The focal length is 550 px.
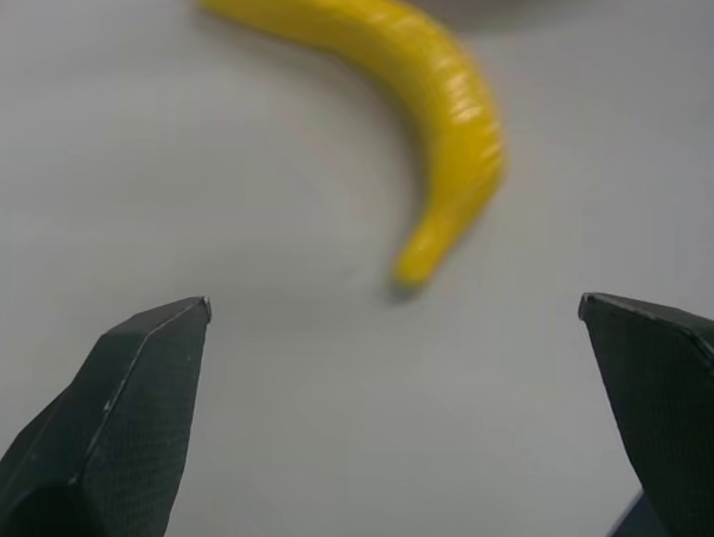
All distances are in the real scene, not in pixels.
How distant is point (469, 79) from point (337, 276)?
0.086 metres

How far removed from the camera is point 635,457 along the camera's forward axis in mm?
84

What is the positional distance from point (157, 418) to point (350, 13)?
0.180 metres

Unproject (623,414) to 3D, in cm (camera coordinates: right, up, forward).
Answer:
(4.2, -2.3, 8.8)

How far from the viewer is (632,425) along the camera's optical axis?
0.280 feet

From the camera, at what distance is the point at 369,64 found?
0.702 feet

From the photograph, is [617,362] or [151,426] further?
[617,362]

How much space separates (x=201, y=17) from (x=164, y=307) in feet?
0.613

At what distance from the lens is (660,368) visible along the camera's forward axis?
0.078 metres

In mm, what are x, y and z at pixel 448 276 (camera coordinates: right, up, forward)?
(32, -3, 195)

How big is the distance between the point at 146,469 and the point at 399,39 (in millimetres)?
179

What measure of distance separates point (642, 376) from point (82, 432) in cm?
7.6

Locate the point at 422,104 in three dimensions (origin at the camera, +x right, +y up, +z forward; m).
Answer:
(0.024, 0.060, 0.201)

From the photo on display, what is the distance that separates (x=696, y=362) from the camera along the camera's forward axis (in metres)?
0.070

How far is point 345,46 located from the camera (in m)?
0.215

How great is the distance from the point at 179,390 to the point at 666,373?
7.0 centimetres

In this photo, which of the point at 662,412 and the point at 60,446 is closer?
the point at 60,446

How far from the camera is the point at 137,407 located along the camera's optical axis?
66 millimetres

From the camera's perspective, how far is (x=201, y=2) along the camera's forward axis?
23.2cm

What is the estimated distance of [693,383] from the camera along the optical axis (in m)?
0.070
